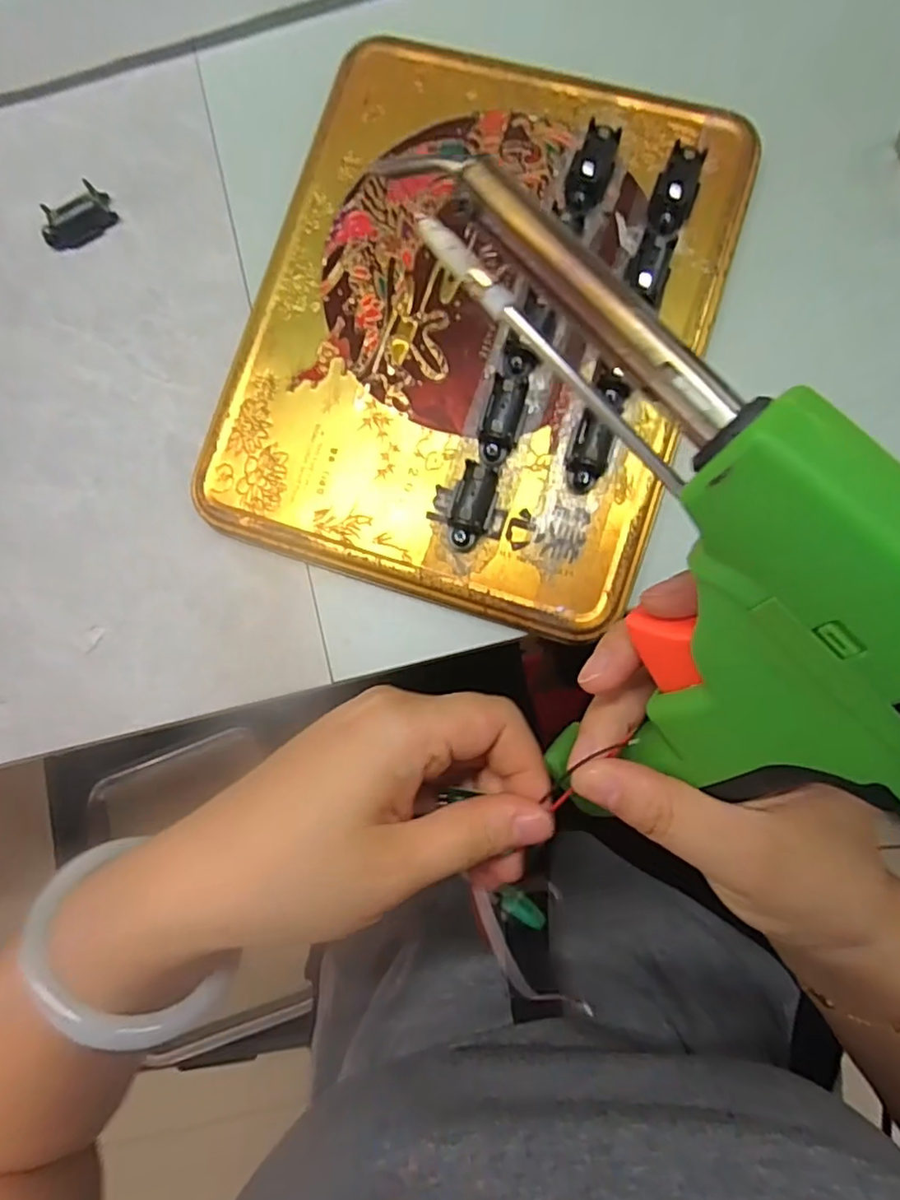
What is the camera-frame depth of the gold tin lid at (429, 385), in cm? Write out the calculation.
Opposite edges: (561, 75), (402, 594)
Real size across the line of sight ≈ 23.5 cm
Apparent size = sqrt((561 - 402)^2 + (594 - 75)^2) = 543 px
Focal length ≈ 630 px
Depth = focal length * real size / apparent size = 630 * 23.5 / 543 = 27.3 cm
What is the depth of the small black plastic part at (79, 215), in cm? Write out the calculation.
Opposite edges: (43, 239), (110, 197)
Real size across the line of sight ≈ 3.7 cm
Apparent size = sqrt((110 - 43)^2 + (239 - 197)^2) = 79 px
Depth = focal length * real size / apparent size = 630 * 3.7 / 79 = 29.5 cm
